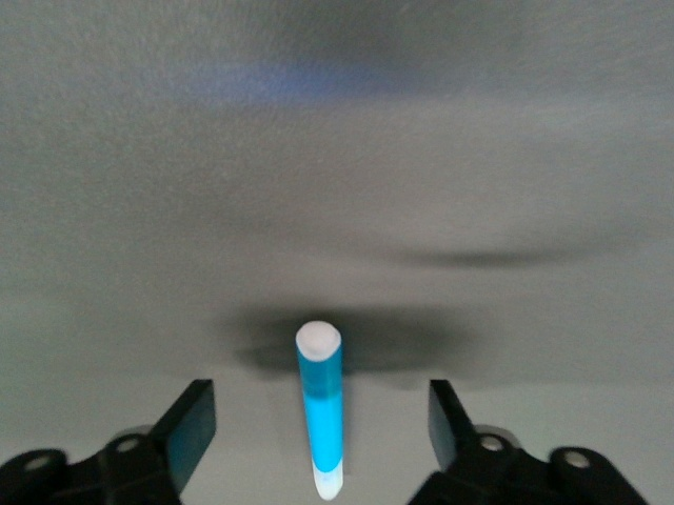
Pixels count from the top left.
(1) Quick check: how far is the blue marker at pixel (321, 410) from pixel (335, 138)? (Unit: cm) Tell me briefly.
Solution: Looks like 9.9 centimeters.
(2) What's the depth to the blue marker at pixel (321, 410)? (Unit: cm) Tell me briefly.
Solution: 14.7 centimeters or so.
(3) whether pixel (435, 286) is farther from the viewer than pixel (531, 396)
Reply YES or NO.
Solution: NO
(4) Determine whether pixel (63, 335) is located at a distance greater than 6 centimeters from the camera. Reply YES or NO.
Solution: YES
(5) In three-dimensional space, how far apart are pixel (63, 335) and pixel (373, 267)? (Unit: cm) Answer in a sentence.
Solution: It comes to 12.0 centimeters.
